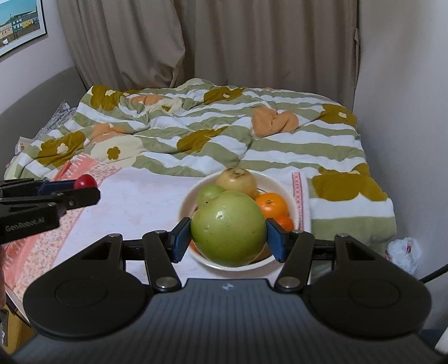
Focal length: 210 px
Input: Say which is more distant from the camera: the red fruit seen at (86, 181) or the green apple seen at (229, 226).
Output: The red fruit
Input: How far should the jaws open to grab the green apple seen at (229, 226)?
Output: 4.6 cm
